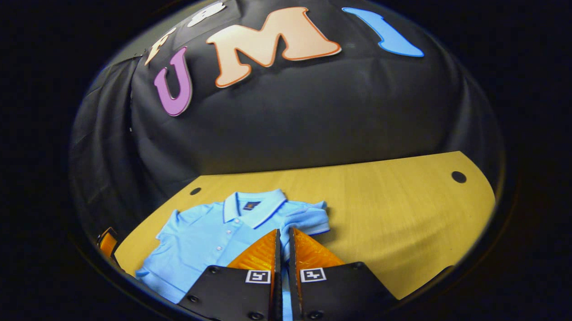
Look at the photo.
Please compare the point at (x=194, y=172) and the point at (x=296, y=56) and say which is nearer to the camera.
The point at (x=296, y=56), by the look of it.
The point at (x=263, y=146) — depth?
The point at (x=263, y=146) sits about 426 mm away.
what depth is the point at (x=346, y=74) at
267 mm or so.
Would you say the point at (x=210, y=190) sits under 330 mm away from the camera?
No
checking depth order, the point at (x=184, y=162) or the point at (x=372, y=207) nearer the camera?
The point at (x=372, y=207).
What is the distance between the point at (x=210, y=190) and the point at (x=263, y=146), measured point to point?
About 261 mm.
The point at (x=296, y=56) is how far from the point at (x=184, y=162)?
Roughly 632 mm in a straight line.
